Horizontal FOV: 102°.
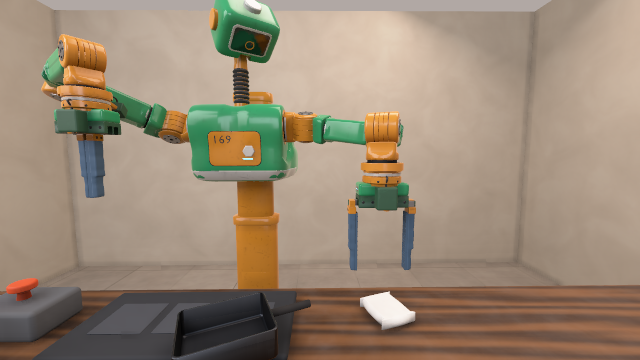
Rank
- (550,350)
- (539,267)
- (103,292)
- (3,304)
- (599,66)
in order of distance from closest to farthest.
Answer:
(550,350), (3,304), (103,292), (599,66), (539,267)

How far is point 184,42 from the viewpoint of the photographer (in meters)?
2.291

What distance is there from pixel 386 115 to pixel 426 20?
2.449 metres

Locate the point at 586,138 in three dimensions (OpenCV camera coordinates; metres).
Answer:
(1.913, -0.298, 1.867)

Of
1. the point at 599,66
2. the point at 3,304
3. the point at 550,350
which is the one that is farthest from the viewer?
the point at 599,66

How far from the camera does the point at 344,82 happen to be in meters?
2.341

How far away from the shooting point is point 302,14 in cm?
228.1

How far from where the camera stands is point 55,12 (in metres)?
2.253

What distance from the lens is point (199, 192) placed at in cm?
241.9

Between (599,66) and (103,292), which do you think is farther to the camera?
(599,66)

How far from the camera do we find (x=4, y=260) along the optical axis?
6.177ft

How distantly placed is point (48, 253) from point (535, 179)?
4.243 metres

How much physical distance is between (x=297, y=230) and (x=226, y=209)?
694 mm

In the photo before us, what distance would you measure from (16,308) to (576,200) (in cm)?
284.4

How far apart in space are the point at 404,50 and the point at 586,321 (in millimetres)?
2351

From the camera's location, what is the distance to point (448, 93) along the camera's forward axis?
236.2 cm

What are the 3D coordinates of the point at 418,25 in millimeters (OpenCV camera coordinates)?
(872, -1367, 2303)

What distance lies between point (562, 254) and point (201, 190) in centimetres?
307.7

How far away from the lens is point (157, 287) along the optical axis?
206.7 centimetres

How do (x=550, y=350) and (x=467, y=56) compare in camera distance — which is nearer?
(x=550, y=350)

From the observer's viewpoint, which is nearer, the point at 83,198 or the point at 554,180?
the point at 554,180

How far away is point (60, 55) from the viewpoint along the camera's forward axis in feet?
1.370

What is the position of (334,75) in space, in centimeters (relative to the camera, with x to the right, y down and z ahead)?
(13.0, -93.8, 233.4)
